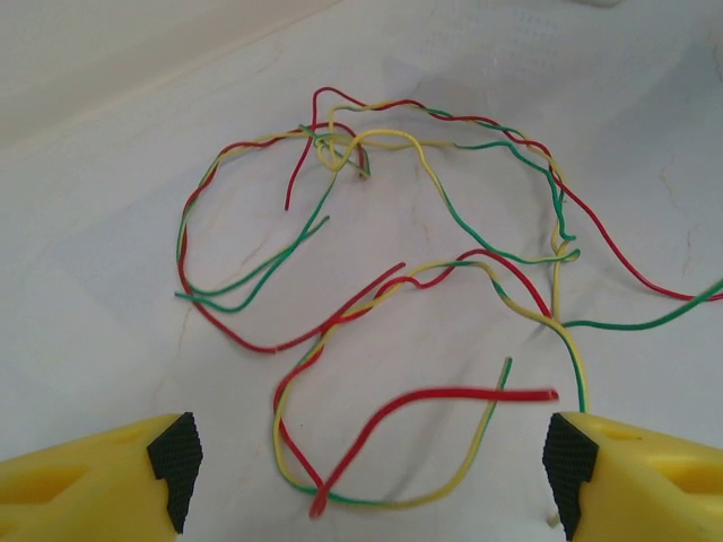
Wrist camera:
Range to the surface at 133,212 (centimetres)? 33.9 cm.
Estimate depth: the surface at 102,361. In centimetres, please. 25.6 cm.
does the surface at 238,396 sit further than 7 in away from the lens Yes.
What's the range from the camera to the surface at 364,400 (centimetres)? 22.3 cm.
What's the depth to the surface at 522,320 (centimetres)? 24.0 cm.
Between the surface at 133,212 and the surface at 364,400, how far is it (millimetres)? 238 mm.
